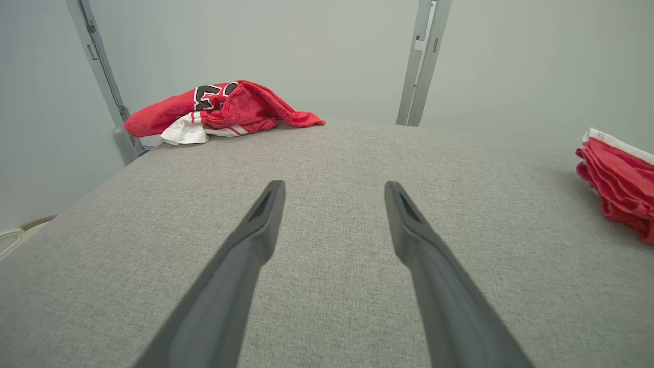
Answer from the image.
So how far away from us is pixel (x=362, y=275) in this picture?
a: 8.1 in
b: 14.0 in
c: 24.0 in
a
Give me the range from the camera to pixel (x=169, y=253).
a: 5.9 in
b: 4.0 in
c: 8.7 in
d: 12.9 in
c
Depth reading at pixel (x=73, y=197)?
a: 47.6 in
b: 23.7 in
b
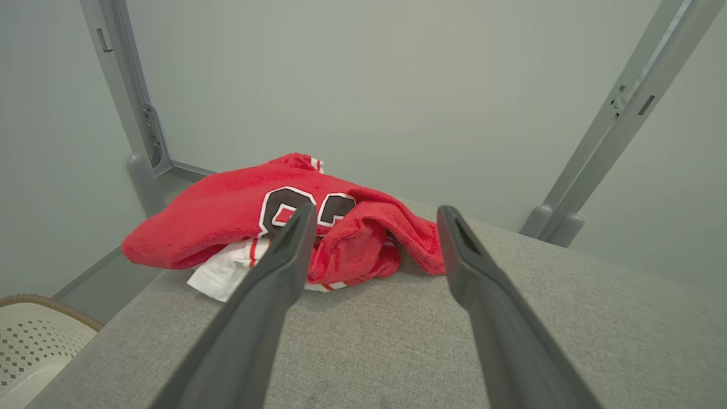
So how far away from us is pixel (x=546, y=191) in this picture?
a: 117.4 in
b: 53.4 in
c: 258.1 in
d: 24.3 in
d
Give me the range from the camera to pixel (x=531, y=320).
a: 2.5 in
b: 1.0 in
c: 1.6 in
a
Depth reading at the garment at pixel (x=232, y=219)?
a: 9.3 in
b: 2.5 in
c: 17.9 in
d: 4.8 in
a
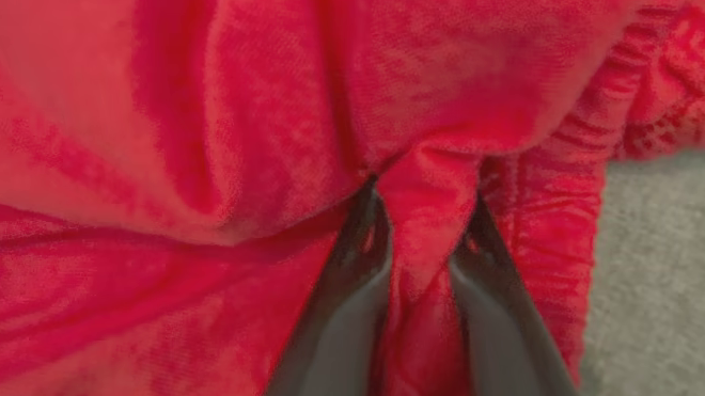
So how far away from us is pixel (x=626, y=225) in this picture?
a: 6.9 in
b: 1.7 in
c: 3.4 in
c
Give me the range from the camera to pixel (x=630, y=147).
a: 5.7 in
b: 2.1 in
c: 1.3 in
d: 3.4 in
d
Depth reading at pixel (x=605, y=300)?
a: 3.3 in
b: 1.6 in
a
